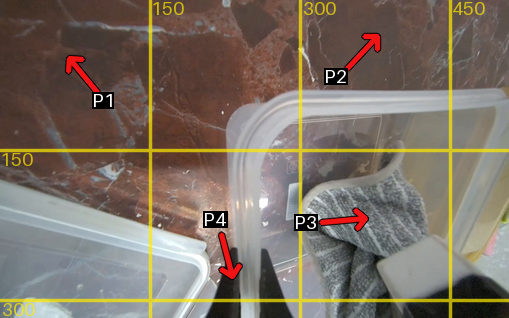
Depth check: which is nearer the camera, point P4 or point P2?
point P4
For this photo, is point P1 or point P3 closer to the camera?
point P1
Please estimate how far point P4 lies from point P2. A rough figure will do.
0.21 m
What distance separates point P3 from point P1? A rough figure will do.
0.21 m
